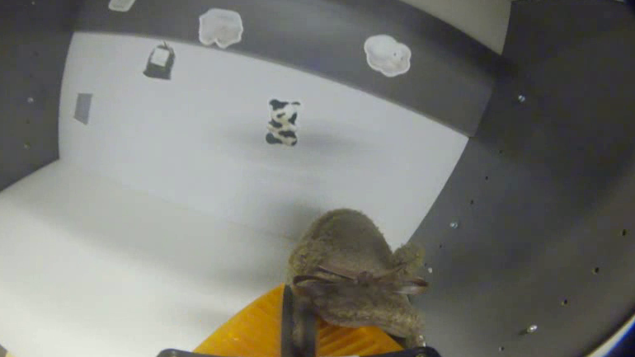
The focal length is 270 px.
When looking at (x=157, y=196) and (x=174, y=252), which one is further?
(x=157, y=196)

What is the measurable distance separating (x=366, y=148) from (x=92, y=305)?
1.017ft

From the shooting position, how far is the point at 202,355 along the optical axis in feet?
0.20

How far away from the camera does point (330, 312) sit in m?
0.10

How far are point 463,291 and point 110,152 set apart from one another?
17.08 inches

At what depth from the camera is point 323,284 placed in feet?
0.38

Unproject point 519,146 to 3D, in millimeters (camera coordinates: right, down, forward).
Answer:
(188, -32, 190)

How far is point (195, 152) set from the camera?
0.878 ft

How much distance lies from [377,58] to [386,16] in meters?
0.05

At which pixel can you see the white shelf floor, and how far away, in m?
(96, 260), 0.170 m

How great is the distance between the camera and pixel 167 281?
19.0cm

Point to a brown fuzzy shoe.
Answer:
(355,273)

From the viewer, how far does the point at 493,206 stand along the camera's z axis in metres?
0.21

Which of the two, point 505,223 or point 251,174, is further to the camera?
point 251,174

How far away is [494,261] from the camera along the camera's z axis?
0.593ft

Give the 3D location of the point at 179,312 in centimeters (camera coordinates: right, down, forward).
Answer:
(-10.7, 12.3, 16.4)

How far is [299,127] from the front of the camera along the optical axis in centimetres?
26.1

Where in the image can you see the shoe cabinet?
(533, 218)

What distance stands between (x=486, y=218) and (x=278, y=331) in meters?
0.21

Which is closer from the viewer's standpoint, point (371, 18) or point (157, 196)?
point (371, 18)
